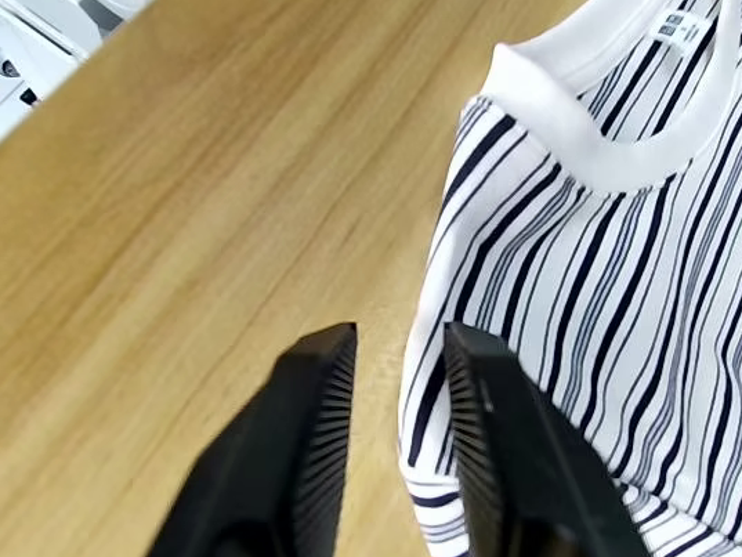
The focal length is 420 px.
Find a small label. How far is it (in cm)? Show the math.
Location: (680, 29)
Endpoints: (658, 16), (700, 40)
Apparent span = √((700 - 658)² + (40 - 16)²) = 48 px
True span ≈ 2.1 cm
Distance = focal length · true span / apparent span = 420 · 2.1 / 48 = 18.4 cm
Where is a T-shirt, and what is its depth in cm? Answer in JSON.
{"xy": [616, 231], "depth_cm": 16.1}
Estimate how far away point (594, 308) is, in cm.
15.7
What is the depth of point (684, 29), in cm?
17.4
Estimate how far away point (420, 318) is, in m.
0.14
